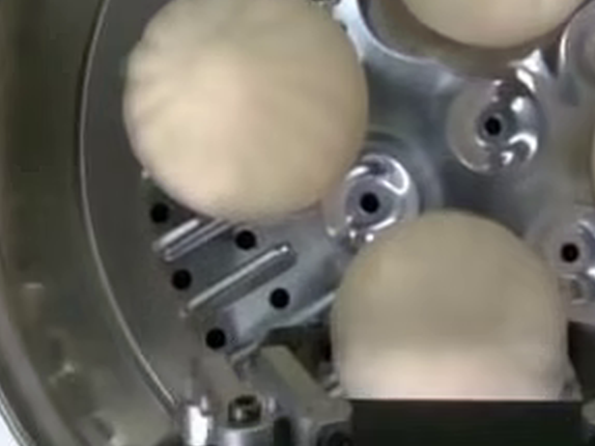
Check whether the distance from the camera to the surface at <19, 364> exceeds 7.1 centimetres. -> yes
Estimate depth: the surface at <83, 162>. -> About 24 centimetres from the camera.
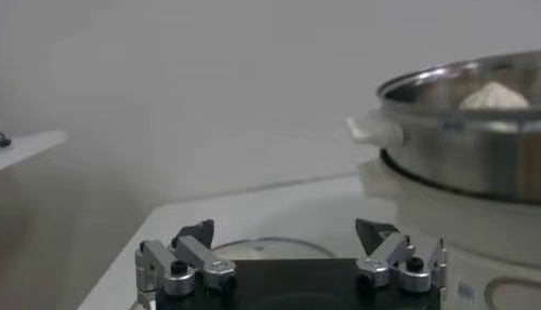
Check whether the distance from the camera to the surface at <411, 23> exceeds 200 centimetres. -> no
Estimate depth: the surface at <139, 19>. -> About 66 centimetres from the camera.
